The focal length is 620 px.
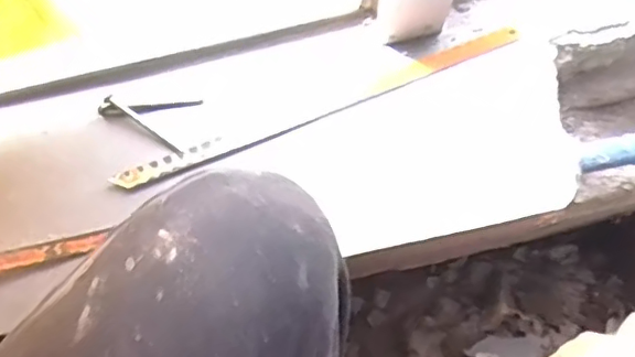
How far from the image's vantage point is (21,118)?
1.407 feet

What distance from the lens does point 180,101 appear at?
426mm

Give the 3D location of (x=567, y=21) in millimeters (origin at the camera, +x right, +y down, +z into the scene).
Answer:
(173, -109, 430)

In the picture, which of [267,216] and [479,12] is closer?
[267,216]

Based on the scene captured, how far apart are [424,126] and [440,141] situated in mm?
15

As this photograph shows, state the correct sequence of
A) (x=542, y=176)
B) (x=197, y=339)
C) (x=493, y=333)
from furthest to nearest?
(x=493, y=333) → (x=542, y=176) → (x=197, y=339)

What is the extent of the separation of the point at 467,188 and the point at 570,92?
128 millimetres

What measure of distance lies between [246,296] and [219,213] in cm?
3.9

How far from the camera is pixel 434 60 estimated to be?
0.426 m

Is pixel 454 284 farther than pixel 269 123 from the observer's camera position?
Yes

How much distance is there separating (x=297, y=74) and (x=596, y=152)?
0.674 ft

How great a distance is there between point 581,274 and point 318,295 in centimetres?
44.3

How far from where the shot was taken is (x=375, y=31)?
0.433 m

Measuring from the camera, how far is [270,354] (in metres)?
0.268

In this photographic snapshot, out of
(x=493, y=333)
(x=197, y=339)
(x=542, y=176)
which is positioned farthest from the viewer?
(x=493, y=333)

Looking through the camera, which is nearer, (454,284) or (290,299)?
(290,299)

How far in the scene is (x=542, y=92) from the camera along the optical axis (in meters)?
0.421

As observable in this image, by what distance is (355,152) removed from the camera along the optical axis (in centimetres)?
41.0

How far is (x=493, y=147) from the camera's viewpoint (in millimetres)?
411

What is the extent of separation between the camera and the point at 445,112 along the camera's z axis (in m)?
0.418

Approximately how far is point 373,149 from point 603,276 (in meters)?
0.348

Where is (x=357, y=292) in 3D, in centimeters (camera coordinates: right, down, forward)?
(4.0, 11.2, 61.1)

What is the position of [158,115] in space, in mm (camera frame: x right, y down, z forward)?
(-109, -43, 426)
